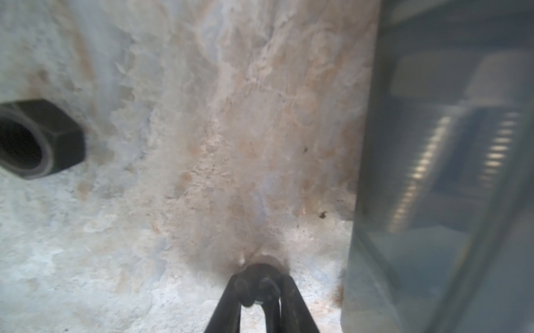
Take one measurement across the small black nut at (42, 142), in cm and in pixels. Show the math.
Actual size: about 2.3 cm
Opposite edges: (42, 99), (42, 176)
Size in pixels = 176 - 99 = 77 px
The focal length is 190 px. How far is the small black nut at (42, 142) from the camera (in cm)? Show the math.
Distance from the camera = focal length * actual size / size in pixels = 190 * 2.3 / 77 = 5.7 cm
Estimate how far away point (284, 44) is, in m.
0.056
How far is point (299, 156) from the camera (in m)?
0.070
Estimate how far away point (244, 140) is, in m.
0.067
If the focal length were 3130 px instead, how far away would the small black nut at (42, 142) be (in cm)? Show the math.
Distance from the camera = focal length * actual size / size in pixels = 3130 * 2.3 / 77 = 93.5 cm
